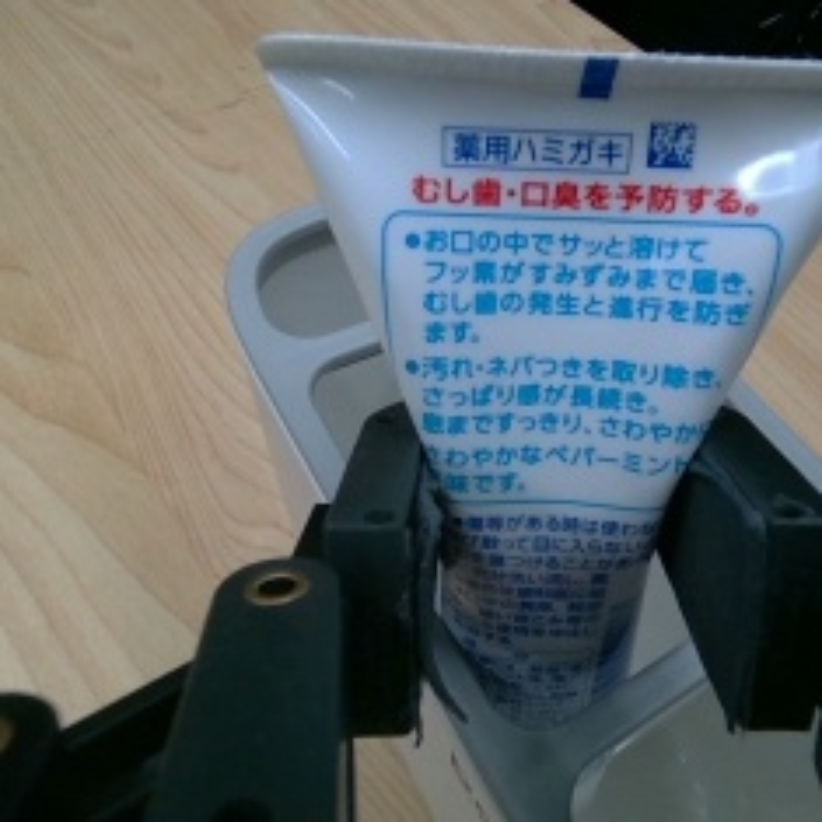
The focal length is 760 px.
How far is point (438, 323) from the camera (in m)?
0.08
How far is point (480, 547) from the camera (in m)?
0.09
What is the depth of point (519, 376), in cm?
7.8
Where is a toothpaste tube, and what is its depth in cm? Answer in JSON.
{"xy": [589, 278], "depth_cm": 7.4}
